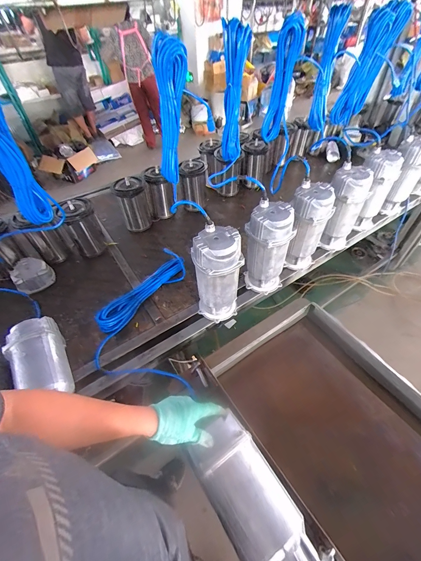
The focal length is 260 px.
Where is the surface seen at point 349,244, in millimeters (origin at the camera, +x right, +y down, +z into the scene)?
(594, -153, 1101)

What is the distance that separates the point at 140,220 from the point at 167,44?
0.640m

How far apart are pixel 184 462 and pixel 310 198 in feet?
4.248

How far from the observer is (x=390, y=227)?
2.078 meters

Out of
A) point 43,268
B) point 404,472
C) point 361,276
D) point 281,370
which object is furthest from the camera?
point 361,276

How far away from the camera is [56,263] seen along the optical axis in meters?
1.066

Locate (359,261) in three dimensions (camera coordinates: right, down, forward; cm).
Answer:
(129.3, -16.6, 223.9)

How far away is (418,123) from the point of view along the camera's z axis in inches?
74.24

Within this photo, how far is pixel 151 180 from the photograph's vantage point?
1.142 m

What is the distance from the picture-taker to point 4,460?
0.248 metres

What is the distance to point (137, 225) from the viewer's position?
1179mm

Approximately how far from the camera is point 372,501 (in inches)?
25.74

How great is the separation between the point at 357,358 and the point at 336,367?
0.232 ft

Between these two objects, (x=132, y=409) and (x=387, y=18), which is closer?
(x=132, y=409)

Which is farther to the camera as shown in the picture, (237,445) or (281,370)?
(281,370)

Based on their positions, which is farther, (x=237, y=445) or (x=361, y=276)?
(x=361, y=276)

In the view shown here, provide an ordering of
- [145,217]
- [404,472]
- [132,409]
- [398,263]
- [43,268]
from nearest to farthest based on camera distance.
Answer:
[132,409], [404,472], [43,268], [145,217], [398,263]

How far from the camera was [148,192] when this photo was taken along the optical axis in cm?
111.8

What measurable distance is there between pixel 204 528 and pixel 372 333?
1.388 meters

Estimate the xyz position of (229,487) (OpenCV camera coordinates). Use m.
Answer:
(0.034, 0.383, 0.477)

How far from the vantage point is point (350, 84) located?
1089 mm

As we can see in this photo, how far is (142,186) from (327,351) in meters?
0.947

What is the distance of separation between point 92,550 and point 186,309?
662 mm
